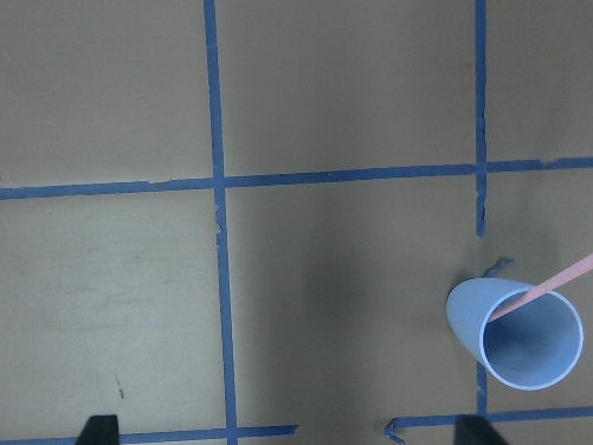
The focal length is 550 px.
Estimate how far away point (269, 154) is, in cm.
50.2
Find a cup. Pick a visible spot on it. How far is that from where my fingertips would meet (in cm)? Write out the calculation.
Where the fingertips would meet: at (282, 428), depth ≈ 16.0 cm
Cup: at (521, 336), depth ≈ 47.9 cm
Forward = object depth − fingertip depth = 47.9 − 16.0 = 31.9 cm
Right of the fingertips ≈ 23.3 cm
Down from the fingertips ≈ 3.4 cm
Distance = √(forward² + right² + down²) = √(31.9² + 23.3² + 3.4²) = 39.6 cm
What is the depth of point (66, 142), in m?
0.50
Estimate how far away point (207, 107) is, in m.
0.50
